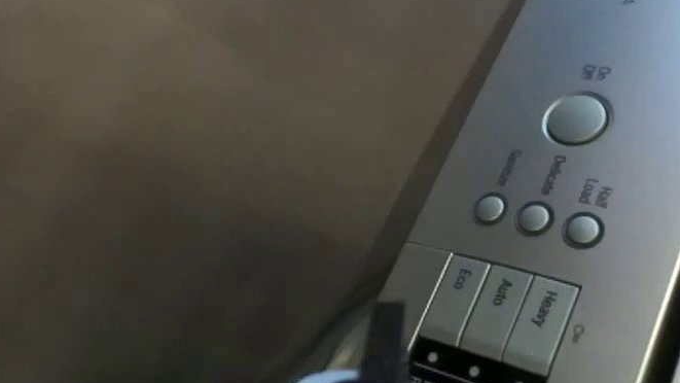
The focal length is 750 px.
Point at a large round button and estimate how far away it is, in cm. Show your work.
Position in the image: (578, 111)
Edges: (544, 119), (608, 119)
Apparent size = 608 - 544 = 64 px
Real size ~ 2.2 cm
Distance from the camera = focal length * real size / apparent size = 750 * 2.2 / 64 = 25.8 cm
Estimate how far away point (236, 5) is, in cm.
43.6
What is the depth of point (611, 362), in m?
0.220
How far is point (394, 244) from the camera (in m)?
0.284
